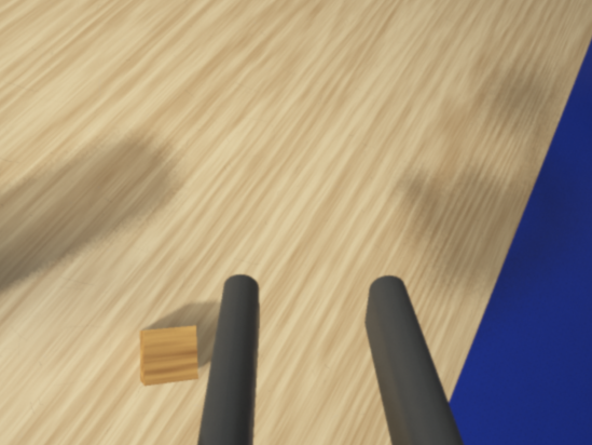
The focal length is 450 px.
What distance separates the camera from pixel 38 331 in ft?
0.826

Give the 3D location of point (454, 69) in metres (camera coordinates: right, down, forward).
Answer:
(0.154, -0.149, 0.438)

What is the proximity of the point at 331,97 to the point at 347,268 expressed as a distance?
14.2 cm

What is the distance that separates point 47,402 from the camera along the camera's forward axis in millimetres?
246

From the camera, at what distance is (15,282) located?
252mm

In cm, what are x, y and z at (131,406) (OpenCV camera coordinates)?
(-9.7, 10.8, 26.3)

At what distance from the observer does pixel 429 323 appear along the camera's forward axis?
35.9 cm

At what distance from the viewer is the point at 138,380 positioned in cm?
26.7

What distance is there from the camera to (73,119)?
285 mm

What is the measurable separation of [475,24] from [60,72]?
0.400m

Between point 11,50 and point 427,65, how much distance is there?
34.5 centimetres

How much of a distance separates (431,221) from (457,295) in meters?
0.063

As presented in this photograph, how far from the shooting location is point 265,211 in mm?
325

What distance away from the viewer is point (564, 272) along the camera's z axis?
61.34 inches

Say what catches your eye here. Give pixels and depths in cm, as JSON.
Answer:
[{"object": "block", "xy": [168, 355], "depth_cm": 25.0}]
